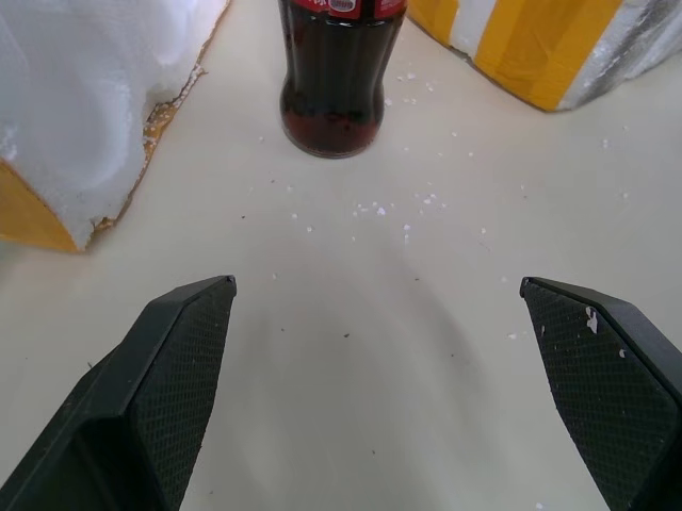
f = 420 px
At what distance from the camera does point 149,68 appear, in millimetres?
219 millimetres
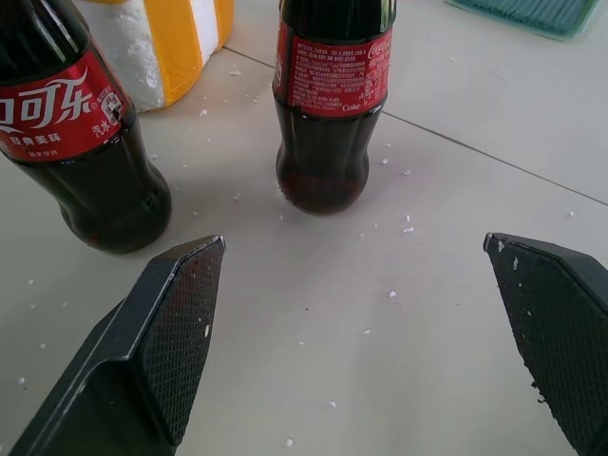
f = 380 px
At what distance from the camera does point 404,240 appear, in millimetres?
241 millimetres
